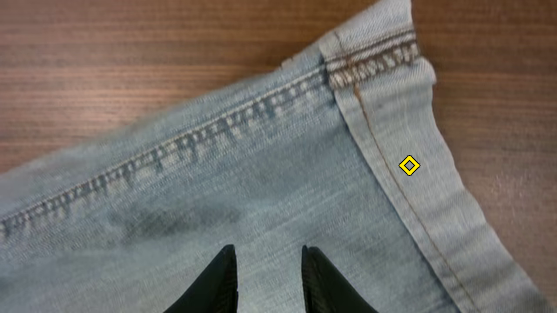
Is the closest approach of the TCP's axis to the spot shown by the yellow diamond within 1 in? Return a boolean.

false

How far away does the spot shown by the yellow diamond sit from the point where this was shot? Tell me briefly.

5.6 in from the camera.

